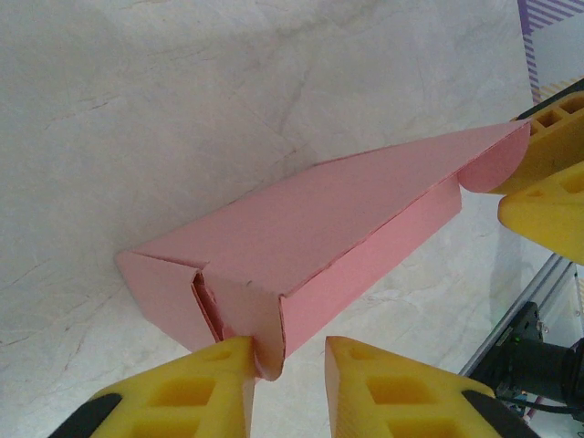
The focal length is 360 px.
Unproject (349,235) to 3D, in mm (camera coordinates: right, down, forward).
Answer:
(16, 4, 94)

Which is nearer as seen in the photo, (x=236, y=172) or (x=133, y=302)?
(x=133, y=302)

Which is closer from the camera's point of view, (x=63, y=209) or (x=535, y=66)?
(x=63, y=209)

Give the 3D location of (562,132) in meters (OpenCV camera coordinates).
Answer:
(0.128, -0.041, 0.165)

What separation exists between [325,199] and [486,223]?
37.0cm

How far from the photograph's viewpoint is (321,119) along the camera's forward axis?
0.272m

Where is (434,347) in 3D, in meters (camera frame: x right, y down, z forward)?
(0.149, 0.128, 0.358)

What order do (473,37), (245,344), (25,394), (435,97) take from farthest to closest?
(473,37), (435,97), (25,394), (245,344)

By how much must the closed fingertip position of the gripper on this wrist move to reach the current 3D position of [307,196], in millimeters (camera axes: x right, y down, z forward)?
(8, -46, 66)

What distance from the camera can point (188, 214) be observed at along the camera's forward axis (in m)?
0.207

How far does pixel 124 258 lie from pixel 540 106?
0.222 metres

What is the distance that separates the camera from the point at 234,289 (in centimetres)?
9.2

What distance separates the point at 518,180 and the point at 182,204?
7.08 inches

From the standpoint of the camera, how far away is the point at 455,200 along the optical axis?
17.5 cm

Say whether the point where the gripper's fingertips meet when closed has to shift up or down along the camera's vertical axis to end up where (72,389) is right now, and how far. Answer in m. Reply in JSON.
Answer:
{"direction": "down", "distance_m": 0.046}

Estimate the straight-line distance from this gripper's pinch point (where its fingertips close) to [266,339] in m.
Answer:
0.010

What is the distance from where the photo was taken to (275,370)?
8.9 centimetres

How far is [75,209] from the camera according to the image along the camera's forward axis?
17.3 cm

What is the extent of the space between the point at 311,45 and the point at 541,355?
424 millimetres

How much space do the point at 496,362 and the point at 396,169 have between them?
1.284 feet

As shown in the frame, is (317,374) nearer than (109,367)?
No

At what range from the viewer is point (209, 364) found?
2.90 inches

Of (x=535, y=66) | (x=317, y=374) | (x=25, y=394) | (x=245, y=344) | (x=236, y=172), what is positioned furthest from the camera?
(x=535, y=66)

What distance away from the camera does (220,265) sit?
0.341 feet

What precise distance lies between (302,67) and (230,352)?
232 millimetres

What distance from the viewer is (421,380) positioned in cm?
6.8

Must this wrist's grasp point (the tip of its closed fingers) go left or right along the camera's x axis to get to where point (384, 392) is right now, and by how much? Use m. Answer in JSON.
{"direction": "right", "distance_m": 0.019}
